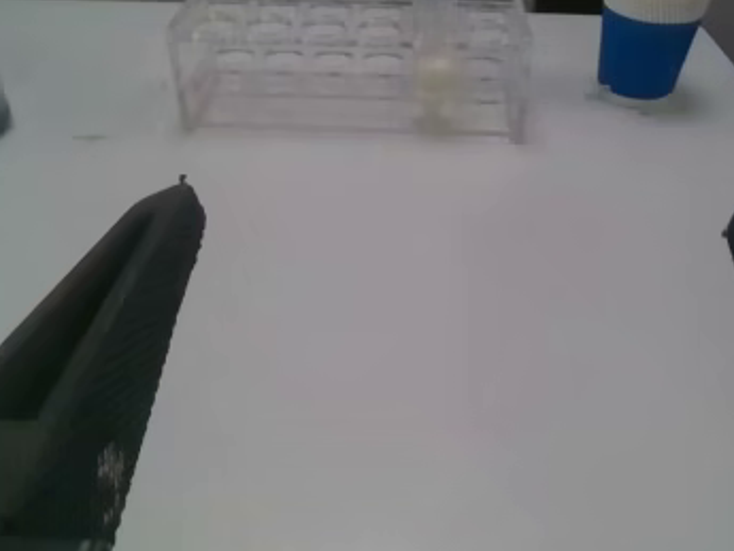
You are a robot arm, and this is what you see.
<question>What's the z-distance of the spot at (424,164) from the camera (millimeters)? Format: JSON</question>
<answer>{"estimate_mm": 452}</answer>
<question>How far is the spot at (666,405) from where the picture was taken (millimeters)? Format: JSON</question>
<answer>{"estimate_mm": 306}</answer>
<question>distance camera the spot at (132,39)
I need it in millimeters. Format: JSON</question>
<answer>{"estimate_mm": 606}</answer>
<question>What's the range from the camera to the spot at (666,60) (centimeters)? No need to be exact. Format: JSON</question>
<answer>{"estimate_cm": 48}</answer>
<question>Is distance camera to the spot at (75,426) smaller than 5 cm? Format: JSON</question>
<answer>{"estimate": false}</answer>
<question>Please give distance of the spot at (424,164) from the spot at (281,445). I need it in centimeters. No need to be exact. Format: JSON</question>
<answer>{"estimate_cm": 22}</answer>
